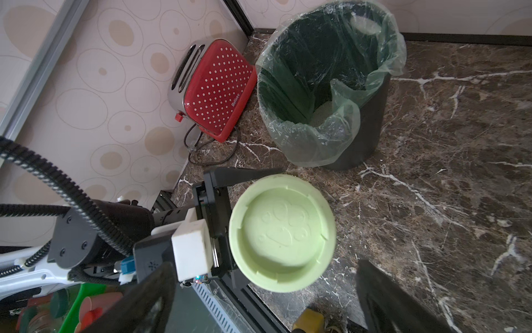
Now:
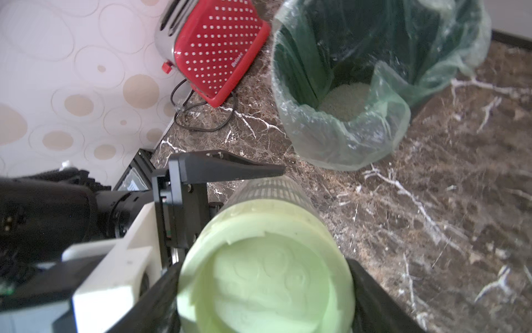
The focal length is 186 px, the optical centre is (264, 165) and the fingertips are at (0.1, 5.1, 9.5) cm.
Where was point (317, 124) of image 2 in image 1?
[296, 132]
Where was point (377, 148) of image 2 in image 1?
[342, 140]
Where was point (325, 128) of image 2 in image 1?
[303, 134]
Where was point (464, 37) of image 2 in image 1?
[390, 51]
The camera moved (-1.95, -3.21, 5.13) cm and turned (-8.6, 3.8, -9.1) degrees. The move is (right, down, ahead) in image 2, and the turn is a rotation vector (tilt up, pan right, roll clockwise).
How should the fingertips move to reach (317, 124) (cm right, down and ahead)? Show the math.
Match in image 1: (296, 132)
Lens distortion: small
With the camera's turn undone = (296, 132) rotated by (8.6, -3.8, 9.1) degrees = (292, 108)
Shift in x = 292 - 317 = -25 px
Pixels from centre = 292 - 264 = 28 px
Depth = (focal length * move right - pixels from centre * move ahead) / shift = (186 * (-1.95) - 28 * 5.13) / (-25) = (-362.7 - 143.64) / (-25) = -506.34 / (-25) = 20.3 cm
Right of the camera ~ 5.8 cm
Down from the camera ~ -4.2 cm
From the fingertips = (right, down, depth) - fingertips = (5.8, -4.2, 20.3) - (0.1, 5.1, 9.5) = (5.7, -9.3, 10.8) cm
Between the fingers? no
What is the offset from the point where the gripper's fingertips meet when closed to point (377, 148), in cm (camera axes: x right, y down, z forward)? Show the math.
Match in image 1: (342, 140)
Lens distortion: small
With the camera's turn undone = (342, 140) rotated by (8.6, -3.8, 9.1) degrees = (335, 124)
Shift in x = 335 - 377 = -42 px
Pixels from centre = 335 - 264 = 71 px
Depth = (focal length * move right - pixels from centre * move ahead) / shift = (186 * (-1.95) - 71 * 5.13) / (-42) = (-362.7 - 364.23) / (-42) = -726.93 / (-42) = 17.3 cm
Right of the camera = (x - centre x) * depth / focal length = (377 - 264) * 17.3 / 186 = 10.5 cm
Down from the camera = (y - centre y) * depth / focal length = (148 - 165) * 17.3 / 186 = -1.6 cm
From the fingertips = (right, down, depth) - fingertips = (10.5, -1.6, 17.3) - (0.1, 5.1, 9.5) = (10.4, -6.7, 7.8) cm
Between the fingers? no
